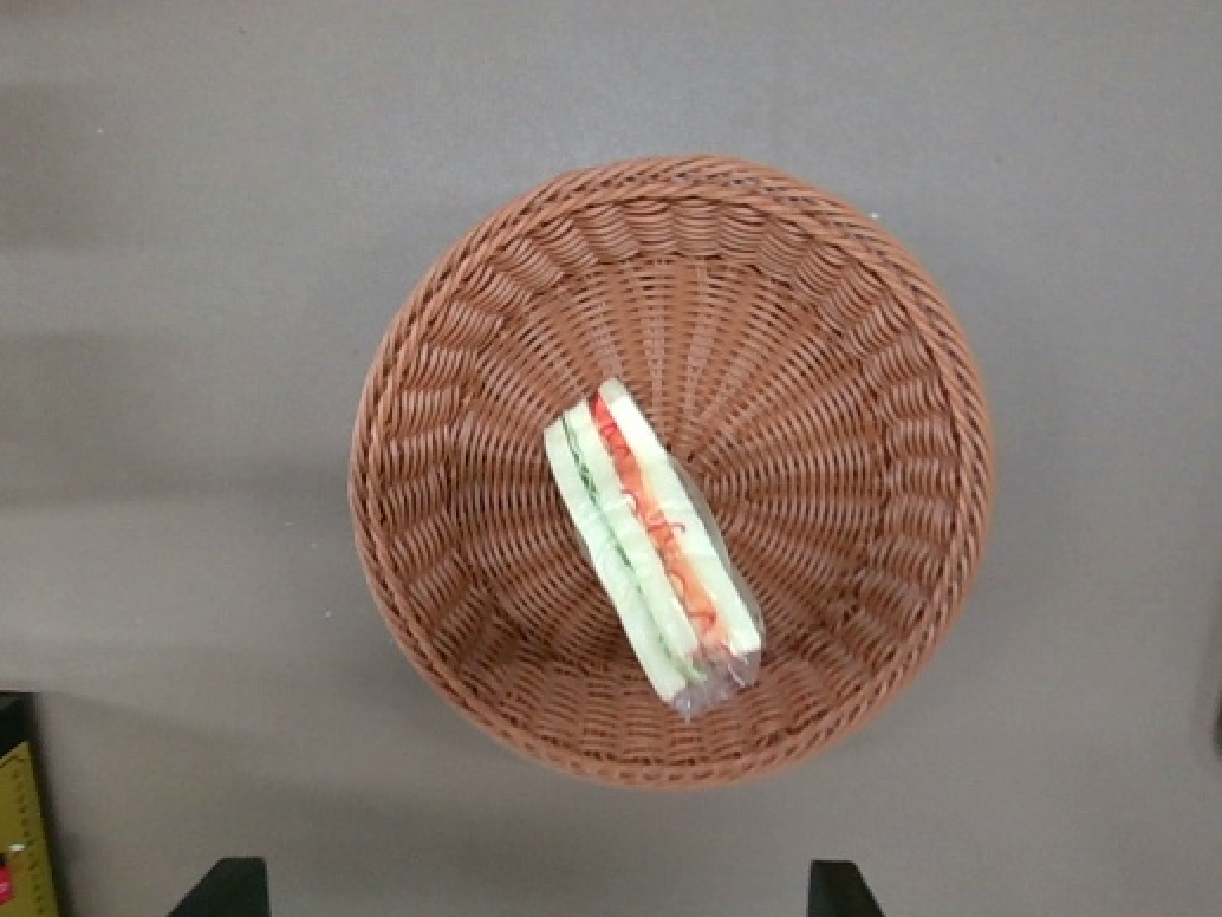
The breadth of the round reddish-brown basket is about 11.6 inches.
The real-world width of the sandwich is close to 2.1 inches.
